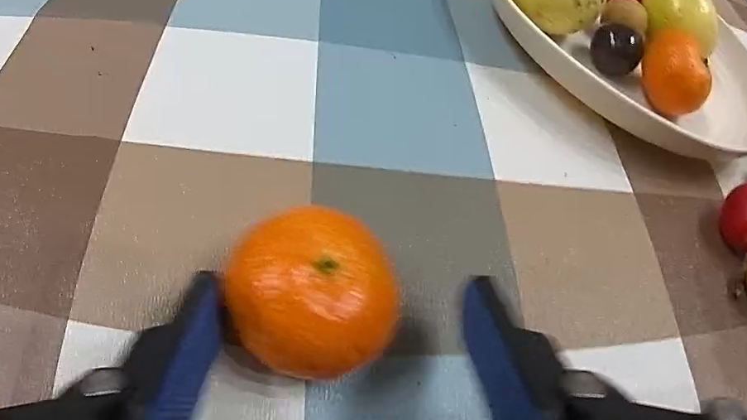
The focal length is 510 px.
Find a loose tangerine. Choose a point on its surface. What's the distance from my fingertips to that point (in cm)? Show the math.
Where the fingertips would meet: pixel (342, 284), depth: about 13.1 cm
Loose tangerine: pixel (311, 289), depth: about 11.6 cm
Forward = object depth - fingertip depth = 11.6 - 13.1 = -1.5 cm
Right of the fingertips: about -0.7 cm
Down from the fingertips: about -0.3 cm
Total distance = sqrt(forward^2 + right^2 + down^2) = sqrt((-1.5)^2 + (-0.7)^2 + (-0.3)^2) = 1.7 cm
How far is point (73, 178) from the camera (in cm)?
17.4
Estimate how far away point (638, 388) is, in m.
0.153
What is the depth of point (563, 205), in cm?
20.7
